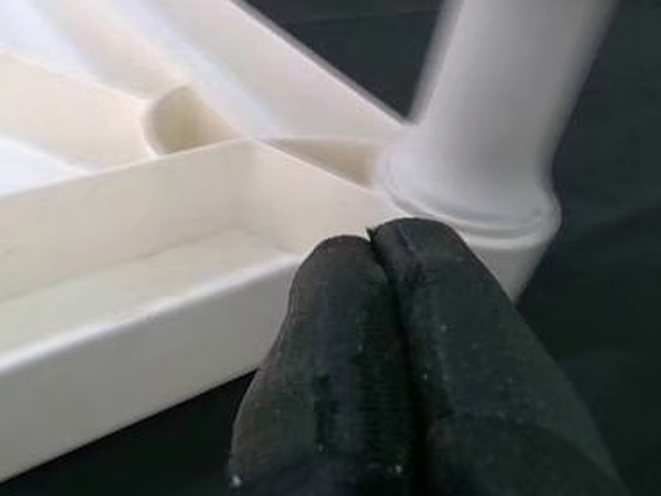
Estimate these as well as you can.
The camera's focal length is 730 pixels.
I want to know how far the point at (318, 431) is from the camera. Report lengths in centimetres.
6.4

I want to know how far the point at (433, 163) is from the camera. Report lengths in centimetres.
19.8

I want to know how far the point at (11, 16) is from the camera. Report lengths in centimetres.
28.9

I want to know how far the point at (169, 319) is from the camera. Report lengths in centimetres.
15.1

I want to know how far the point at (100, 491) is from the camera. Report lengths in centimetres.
15.4

